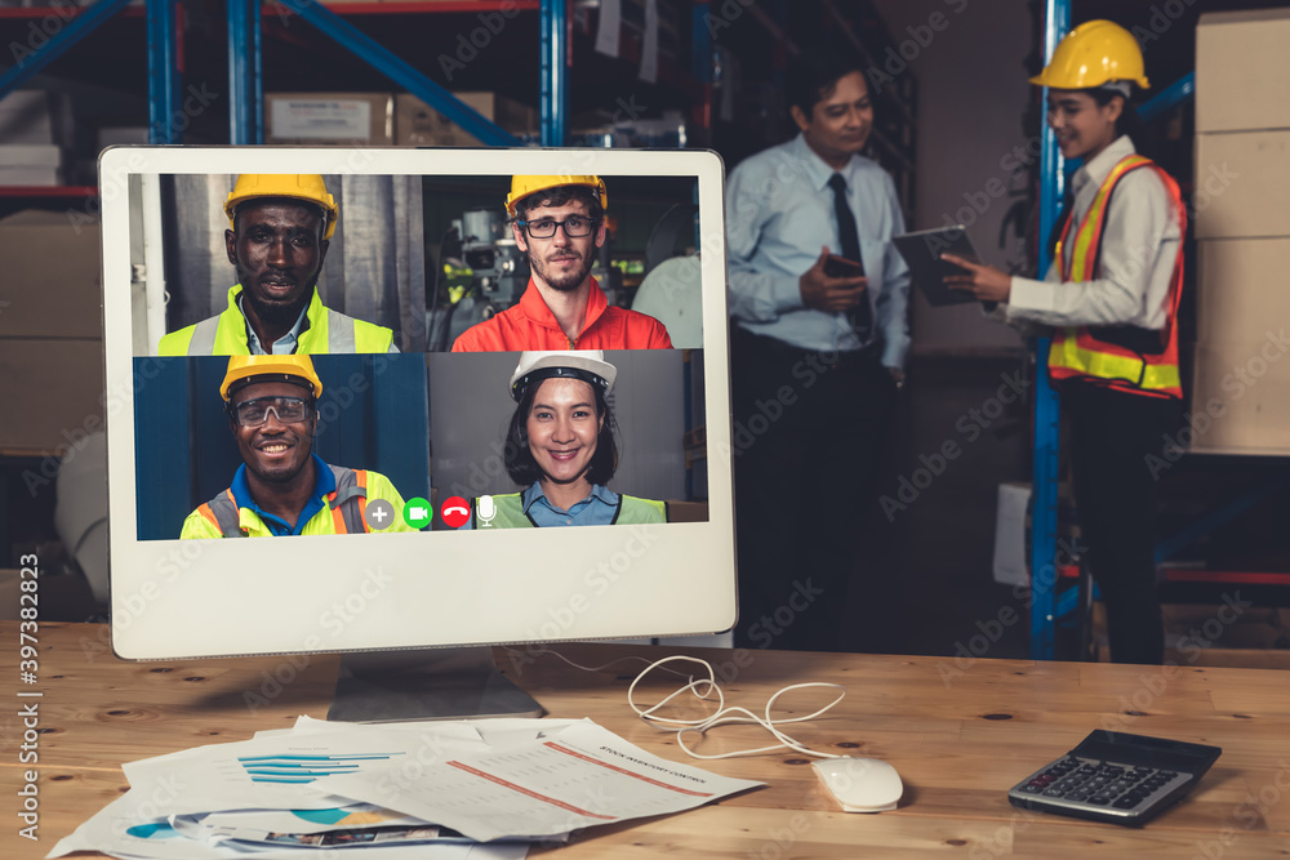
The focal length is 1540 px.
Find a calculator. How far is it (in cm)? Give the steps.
Location: (1116, 778)
Edge pixels: (1008, 796), (1217, 760)
Span in the image = sqrt((1217 - 1008)^2 + (796 - 760)^2) = 212 px
True span: about 14.1 cm
Depth = focal length * true span / span in the image = 1540 * 14.1 / 212 = 102.4 cm
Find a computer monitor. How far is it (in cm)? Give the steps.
Location: (404, 400)
Edge pixels: (110, 390), (724, 410)
Span in the image = sqrt((724 - 110)^2 + (410 - 390)^2) = 614 px
True span: about 45.9 cm
Depth = focal length * true span / span in the image = 1540 * 45.9 / 614 = 115.1 cm
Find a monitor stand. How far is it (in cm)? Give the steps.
Location: (427, 687)
Edge pixels: (337, 685), (541, 705)
Span in the image = sqrt((541 - 337)^2 + (705 - 685)^2) = 205 px
True span: about 16.1 cm
Depth = focal length * true span / span in the image = 1540 * 16.1 / 205 = 120.9 cm
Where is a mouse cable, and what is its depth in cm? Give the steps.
Location: (704, 694)
Edge pixels: (508, 650), (844, 756)
Span in the image = sqrt((844 - 508)^2 + (756 - 650)^2) = 352 px
True span: about 26.7 cm
Depth = focal length * true span / span in the image = 1540 * 26.7 / 352 = 116.8 cm
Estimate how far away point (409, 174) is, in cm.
117.1
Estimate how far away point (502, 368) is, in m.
1.164
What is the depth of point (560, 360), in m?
1.174
